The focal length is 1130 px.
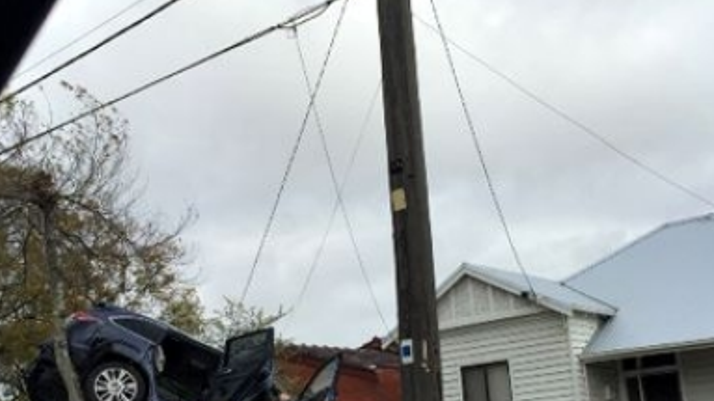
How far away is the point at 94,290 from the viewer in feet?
69.1

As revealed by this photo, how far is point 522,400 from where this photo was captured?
2057 centimetres

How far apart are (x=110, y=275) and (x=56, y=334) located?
8.88 metres

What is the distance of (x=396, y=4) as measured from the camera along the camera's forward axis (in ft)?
31.1

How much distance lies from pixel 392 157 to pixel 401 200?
385mm

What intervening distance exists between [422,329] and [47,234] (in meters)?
6.47

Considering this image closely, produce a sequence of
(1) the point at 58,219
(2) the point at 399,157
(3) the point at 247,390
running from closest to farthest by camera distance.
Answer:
(2) the point at 399,157, (3) the point at 247,390, (1) the point at 58,219

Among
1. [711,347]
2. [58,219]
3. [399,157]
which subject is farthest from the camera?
[711,347]

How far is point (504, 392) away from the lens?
20963 mm

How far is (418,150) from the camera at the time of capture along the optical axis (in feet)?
30.5

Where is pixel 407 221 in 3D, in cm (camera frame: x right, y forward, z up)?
(40, 908, -16)

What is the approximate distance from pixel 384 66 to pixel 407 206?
122 cm

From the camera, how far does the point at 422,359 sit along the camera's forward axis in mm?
8924

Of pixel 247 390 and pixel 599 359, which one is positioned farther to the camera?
pixel 599 359

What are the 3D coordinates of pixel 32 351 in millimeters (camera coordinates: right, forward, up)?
(-7643, 26463, -3556)

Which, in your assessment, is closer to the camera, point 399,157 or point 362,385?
point 399,157

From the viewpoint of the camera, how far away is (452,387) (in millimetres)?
21515

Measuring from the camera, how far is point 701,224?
23.3 meters

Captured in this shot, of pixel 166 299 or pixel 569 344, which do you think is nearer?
pixel 569 344

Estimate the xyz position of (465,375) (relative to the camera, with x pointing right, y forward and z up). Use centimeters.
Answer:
(206, 2146, -334)

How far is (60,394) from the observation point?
13738 mm

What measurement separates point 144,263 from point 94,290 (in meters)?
2.83

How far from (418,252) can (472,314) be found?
1258 centimetres
